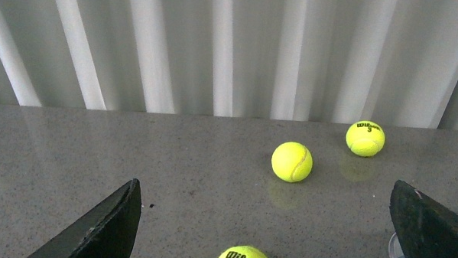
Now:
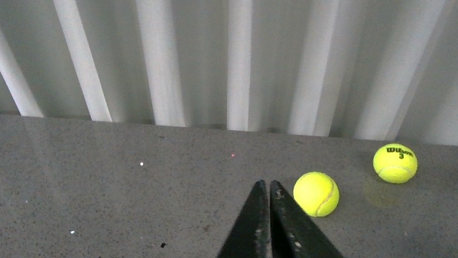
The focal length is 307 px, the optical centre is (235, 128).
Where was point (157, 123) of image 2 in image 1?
[148, 111]
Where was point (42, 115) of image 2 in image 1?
[40, 105]
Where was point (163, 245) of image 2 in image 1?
[151, 205]
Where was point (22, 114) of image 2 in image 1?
[21, 104]
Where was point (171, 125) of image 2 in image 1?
[161, 113]
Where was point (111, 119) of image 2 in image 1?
[105, 108]
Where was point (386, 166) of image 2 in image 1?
[356, 139]
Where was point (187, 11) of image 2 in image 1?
[176, 4]
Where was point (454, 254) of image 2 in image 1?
hidden
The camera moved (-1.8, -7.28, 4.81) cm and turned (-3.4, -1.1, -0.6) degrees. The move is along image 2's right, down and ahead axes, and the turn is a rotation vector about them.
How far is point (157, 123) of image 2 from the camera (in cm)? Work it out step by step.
In image 1: (148, 111)
Lens distortion: small
With the camera's turn undone = (148, 111) rotated by (3.4, 1.1, 0.6) degrees = (154, 92)
Parallax in y = 92 − 123 = -31 px
Pixels from centre = 92 − 128 = -36 px
Depth = (focal length × move down − pixels from centre × move ahead) ÷ parallax = (307 × (-7.28) − (-36) × 4.81) ÷ (-31) = (-2234.96 − (-173.16)) ÷ (-31) = -2061.8 ÷ (-31) = 66.5 cm
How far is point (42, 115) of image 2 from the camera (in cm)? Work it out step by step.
In image 1: (40, 105)
Lens distortion: small
With the camera's turn undone = (40, 105) rotated by (3.4, 1.1, 0.6) degrees = (47, 85)
Parallax in y = 85 − 115 = -30 px
Pixels from centre = 85 − 128 = -43 px
Depth = (focal length × move down − pixels from centre × move ahead) ÷ parallax = (307 × (-7.28) − (-43) × 4.81) ÷ (-30) = (-2234.96 − (-206.83)) ÷ (-30) = -2028.13 ÷ (-30) = 67.6 cm
